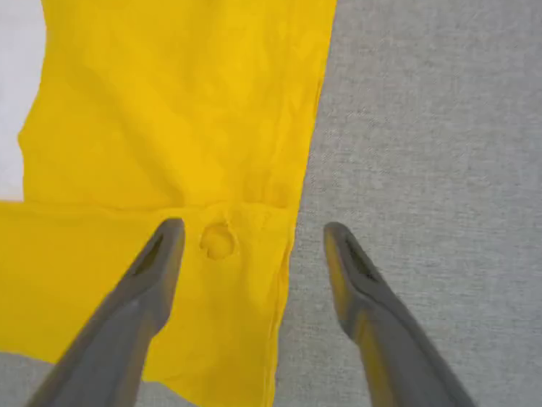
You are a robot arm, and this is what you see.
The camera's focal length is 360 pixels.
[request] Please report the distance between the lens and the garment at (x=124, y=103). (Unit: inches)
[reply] about 6.4 in
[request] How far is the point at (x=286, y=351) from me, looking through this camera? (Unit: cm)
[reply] about 16.2 cm
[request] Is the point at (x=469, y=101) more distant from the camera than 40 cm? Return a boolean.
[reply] false
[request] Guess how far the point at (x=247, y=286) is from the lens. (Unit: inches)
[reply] about 5.9 in
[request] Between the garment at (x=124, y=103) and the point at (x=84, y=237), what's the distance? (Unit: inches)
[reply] about 2.6 in
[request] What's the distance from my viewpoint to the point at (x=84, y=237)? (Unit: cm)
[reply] about 16.0 cm
